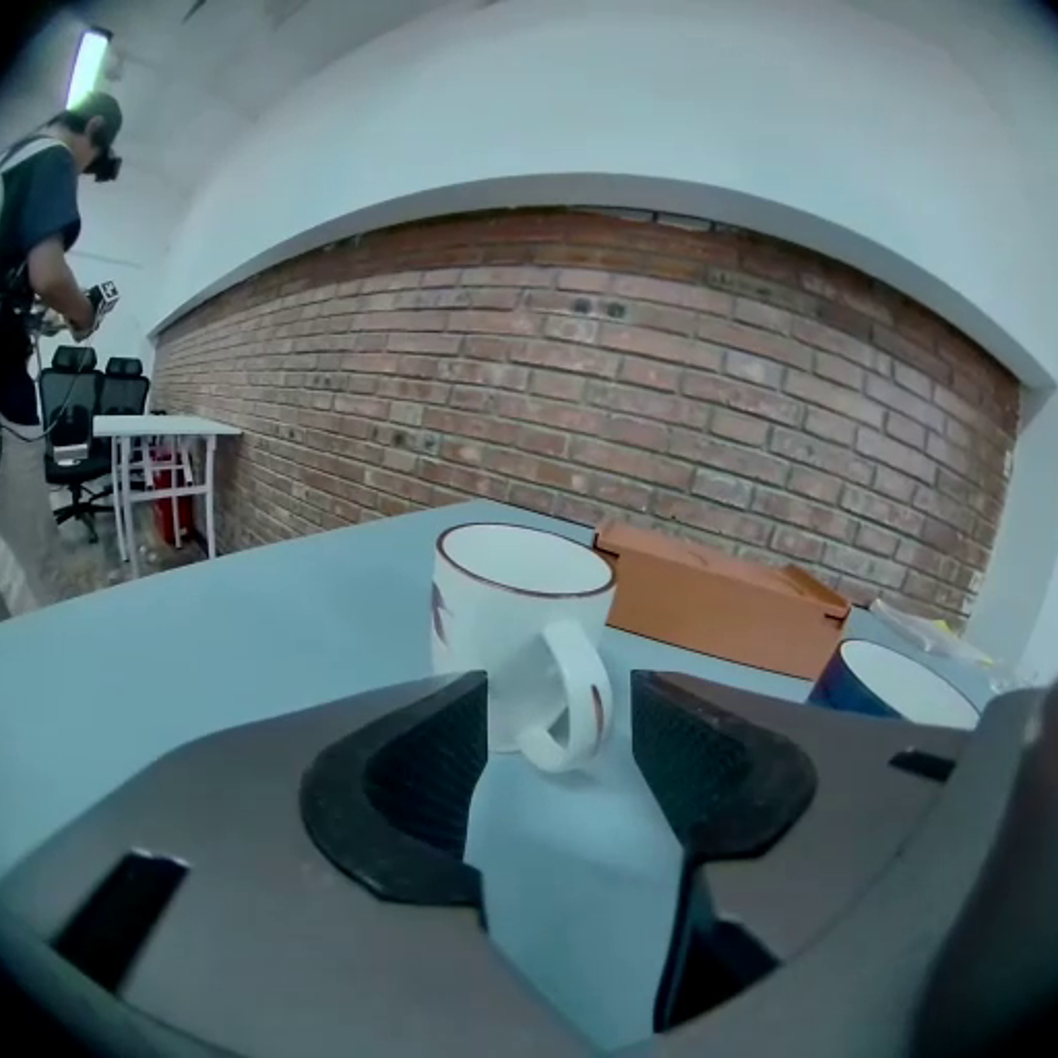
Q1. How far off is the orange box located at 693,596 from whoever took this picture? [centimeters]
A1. 24.3 centimeters.

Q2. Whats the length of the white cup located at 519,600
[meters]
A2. 0.106 meters.

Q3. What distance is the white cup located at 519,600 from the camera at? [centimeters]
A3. 10.6 centimeters.

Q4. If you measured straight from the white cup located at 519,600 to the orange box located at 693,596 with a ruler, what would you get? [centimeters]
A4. 18.8 centimeters.

